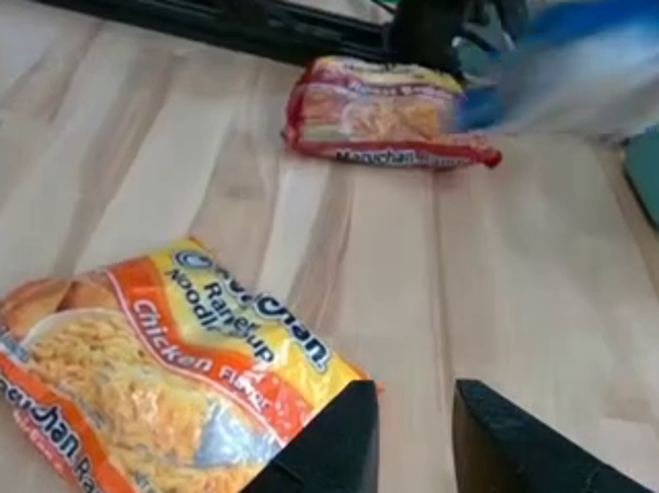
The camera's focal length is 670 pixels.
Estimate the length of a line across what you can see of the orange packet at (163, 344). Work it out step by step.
Actual span ≈ 10.2 cm
Edge pixels: (44, 453), (236, 279)
Span in pixels = sqrt((236 - 44)^2 + (453 - 279)^2) = 259 px
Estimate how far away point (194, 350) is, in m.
0.258
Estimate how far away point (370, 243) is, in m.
0.387
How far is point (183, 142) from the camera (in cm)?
41.6
